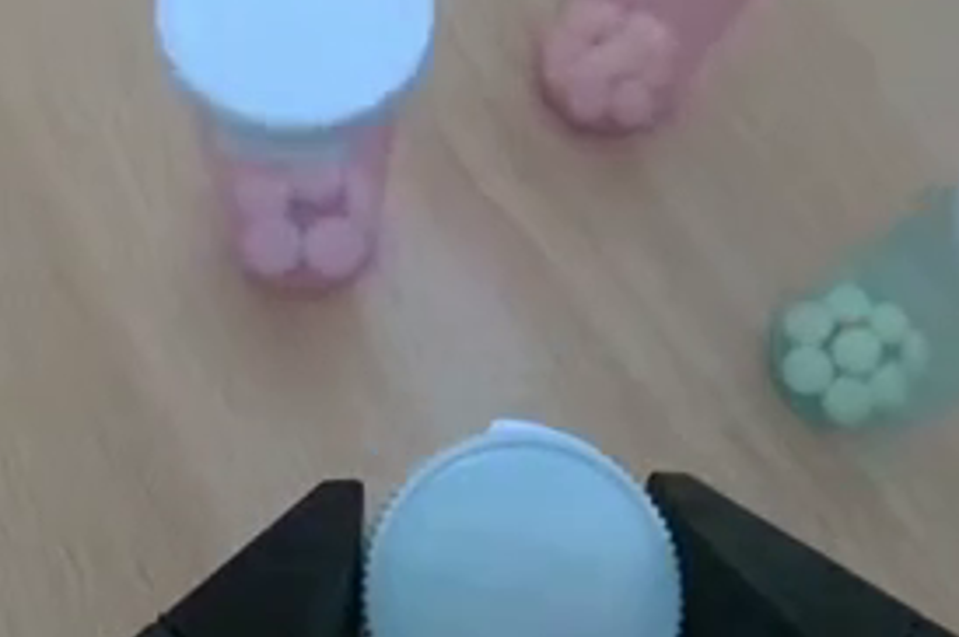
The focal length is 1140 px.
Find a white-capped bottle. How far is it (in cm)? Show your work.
Location: (519, 589)
Edge pixels: (365, 589), (680, 589)
Span in the image = 680 - 365 = 315 px
Real span: about 2.5 cm
Distance = focal length * real span / span in the image = 1140 * 2.5 / 315 = 9.0 cm
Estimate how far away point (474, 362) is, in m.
0.16
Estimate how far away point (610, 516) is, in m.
0.09
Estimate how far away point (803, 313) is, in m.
0.16
